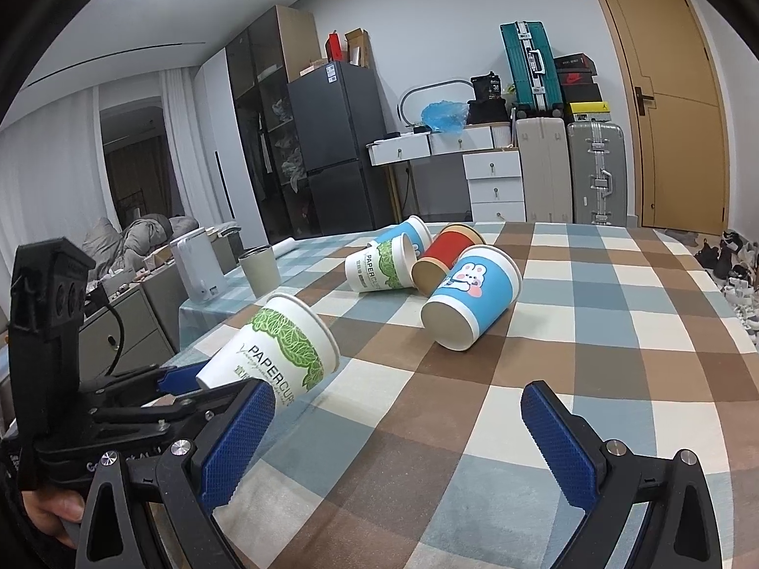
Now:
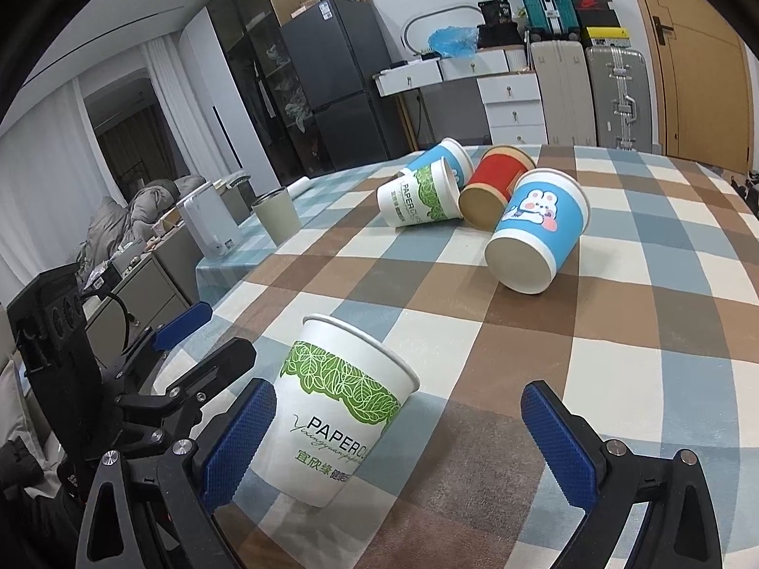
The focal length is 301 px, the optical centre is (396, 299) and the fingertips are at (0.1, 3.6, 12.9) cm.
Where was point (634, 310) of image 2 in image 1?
[554, 363]
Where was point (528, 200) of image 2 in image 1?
[461, 271]
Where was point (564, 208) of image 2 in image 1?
[492, 278]
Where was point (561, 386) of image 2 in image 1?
[472, 423]
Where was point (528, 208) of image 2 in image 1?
[459, 278]
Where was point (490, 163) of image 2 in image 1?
[443, 239]
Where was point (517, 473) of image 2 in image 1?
[425, 489]
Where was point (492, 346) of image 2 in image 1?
[418, 390]
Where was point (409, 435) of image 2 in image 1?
[338, 453]
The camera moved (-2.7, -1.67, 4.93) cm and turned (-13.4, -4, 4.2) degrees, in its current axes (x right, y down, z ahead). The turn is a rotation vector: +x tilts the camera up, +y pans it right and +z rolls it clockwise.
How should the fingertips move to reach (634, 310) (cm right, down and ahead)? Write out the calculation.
Match in image 1: (554, 363)
Lens distortion: too large to triangulate
Depth by eye ≈ 17.4 cm
Right of the camera ≈ 18.0 cm
Down from the camera ≈ 0.8 cm
Offset = (right, down, depth) - fingertips = (18.0, 0.8, 17.4) - (0.1, 3.6, 12.9) = (17.9, -2.8, 4.5) cm
Would the fingertips close on that exact spot? no
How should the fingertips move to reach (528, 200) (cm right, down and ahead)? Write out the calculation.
Match in image 1: (461, 271)
Lens distortion: too large to triangulate
Depth by eye ≈ 20.7 cm
Right of the camera ≈ 10.2 cm
Down from the camera ≈ -7.7 cm
Offset = (right, down, depth) - fingertips = (10.2, -7.7, 20.7) - (0.1, 3.6, 12.9) = (10.1, -11.3, 7.8) cm
Would the fingertips close on that exact spot? no
